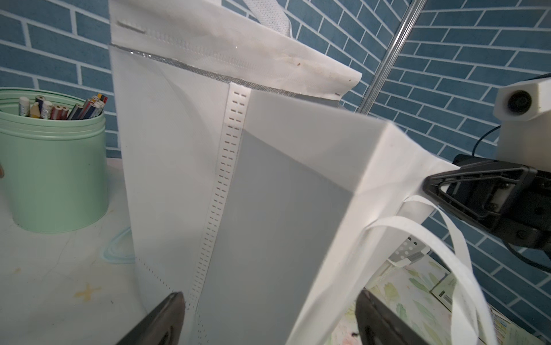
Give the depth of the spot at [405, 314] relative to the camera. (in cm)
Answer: roughly 39.6 cm
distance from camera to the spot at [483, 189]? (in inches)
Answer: roughly 7.3 in
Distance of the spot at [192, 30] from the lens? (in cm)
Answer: roughly 10.1 cm
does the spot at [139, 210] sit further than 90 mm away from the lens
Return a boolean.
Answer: true
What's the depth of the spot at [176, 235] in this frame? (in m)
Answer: roughly 0.155 m
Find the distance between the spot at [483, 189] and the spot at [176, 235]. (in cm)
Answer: roughly 28.4 cm
